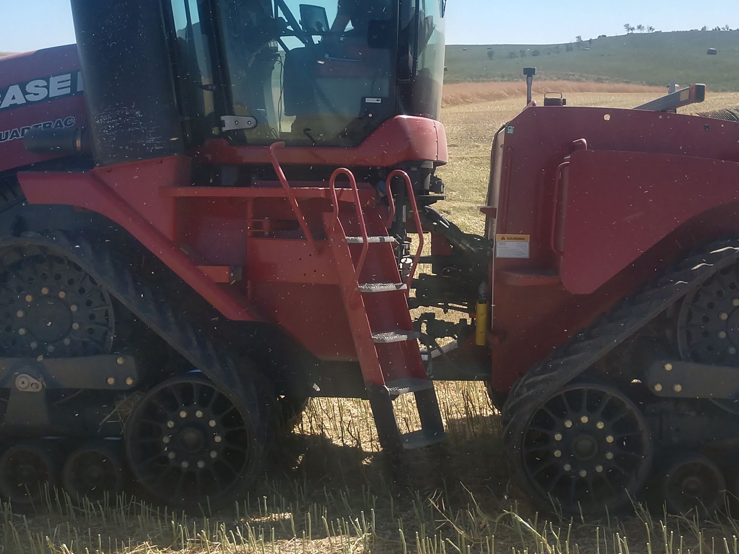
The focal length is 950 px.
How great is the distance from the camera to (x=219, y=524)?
14.3 feet

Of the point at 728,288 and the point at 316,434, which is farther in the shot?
the point at 316,434

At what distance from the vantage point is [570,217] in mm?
4235

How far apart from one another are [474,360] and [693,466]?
1136mm

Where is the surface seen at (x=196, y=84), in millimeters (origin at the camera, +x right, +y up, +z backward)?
(-864, 963, -4668)

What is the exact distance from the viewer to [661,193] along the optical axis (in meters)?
4.24

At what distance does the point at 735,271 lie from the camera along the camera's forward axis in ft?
13.6

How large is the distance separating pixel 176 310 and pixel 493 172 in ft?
5.79

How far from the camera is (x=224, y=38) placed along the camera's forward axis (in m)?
4.58

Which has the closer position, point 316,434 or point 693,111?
point 316,434

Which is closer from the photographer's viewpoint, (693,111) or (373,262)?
(373,262)

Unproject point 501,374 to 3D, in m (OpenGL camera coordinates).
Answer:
(0.62, -0.46, -4.59)

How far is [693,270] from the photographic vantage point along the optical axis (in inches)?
158

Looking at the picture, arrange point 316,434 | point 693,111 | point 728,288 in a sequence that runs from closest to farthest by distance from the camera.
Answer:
point 728,288 < point 316,434 < point 693,111

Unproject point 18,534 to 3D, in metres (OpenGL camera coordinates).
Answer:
(-1.54, -1.12, -4.32)

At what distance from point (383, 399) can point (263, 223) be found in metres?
1.03

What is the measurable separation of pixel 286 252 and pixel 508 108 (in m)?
34.3

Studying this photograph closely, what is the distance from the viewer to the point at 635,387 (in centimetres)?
423

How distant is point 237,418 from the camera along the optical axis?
4.54 m

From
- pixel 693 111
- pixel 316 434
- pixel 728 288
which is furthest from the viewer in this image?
pixel 693 111

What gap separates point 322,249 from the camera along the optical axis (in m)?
4.54

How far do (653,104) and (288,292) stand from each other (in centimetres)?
254

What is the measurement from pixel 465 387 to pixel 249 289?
7.14 feet
